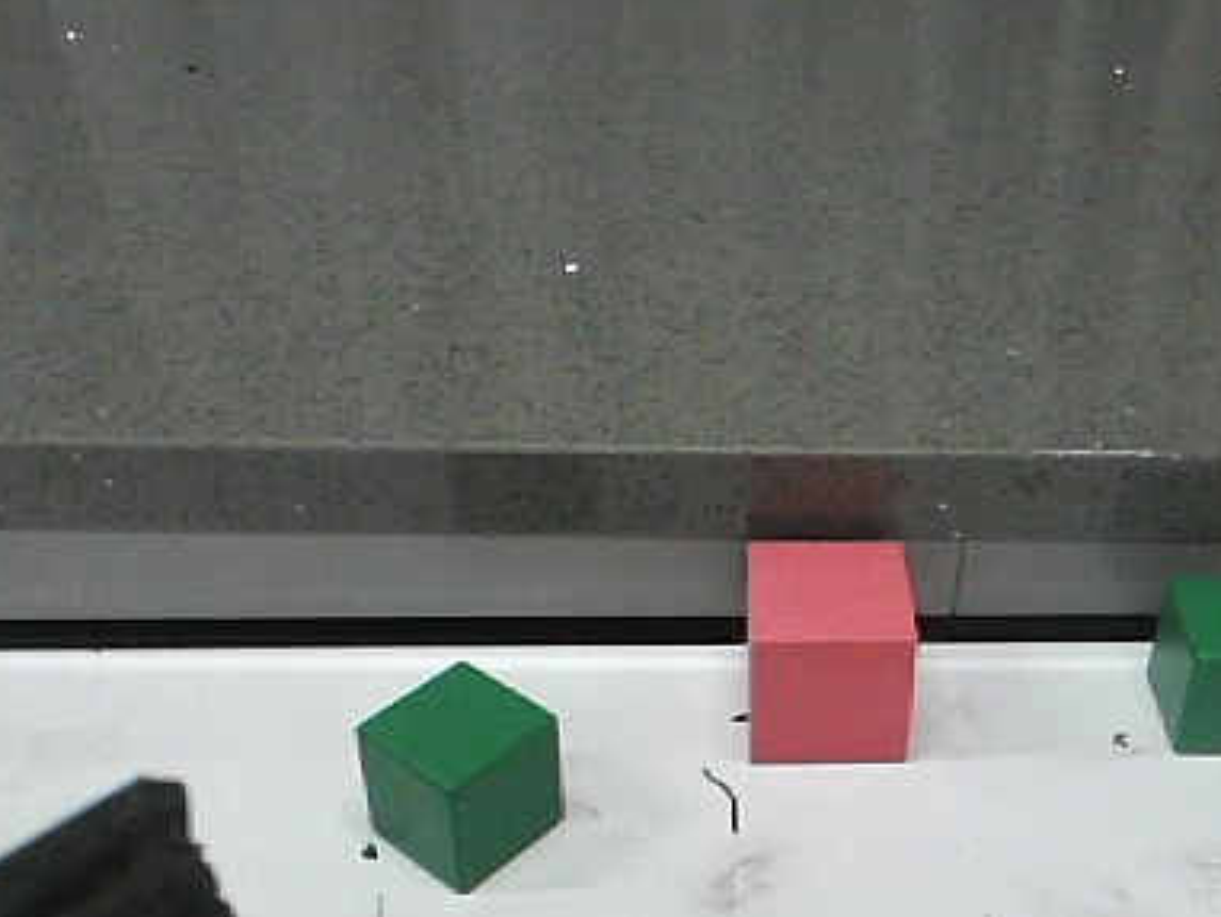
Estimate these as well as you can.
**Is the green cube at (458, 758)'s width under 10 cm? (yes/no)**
Yes.

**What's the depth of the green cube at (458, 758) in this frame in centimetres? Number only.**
50.9

